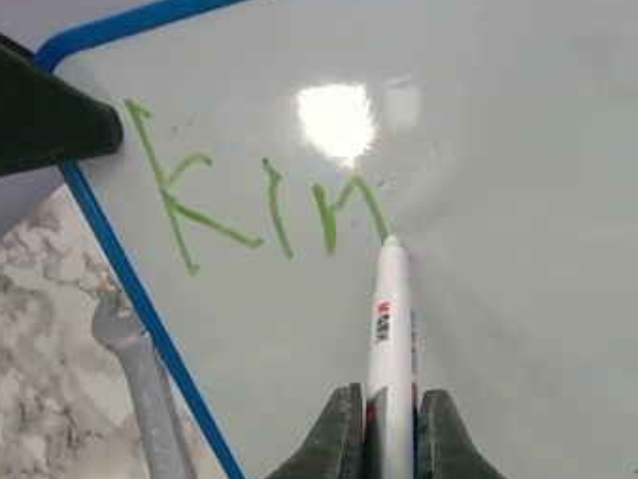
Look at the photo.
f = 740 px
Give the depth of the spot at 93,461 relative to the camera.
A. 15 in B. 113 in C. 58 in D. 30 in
A.
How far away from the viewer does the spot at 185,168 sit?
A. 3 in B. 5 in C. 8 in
C.
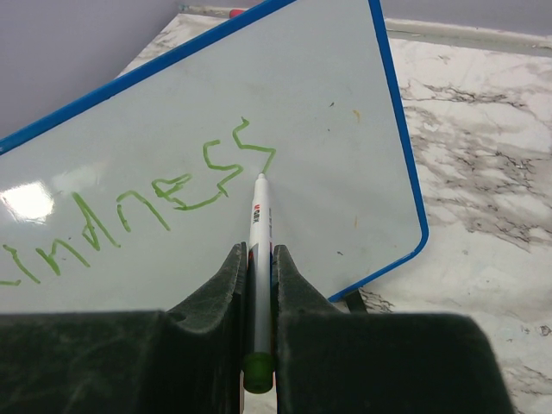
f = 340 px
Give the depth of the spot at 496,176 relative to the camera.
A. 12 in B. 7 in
A.
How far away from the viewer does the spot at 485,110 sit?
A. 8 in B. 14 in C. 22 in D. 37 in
B.
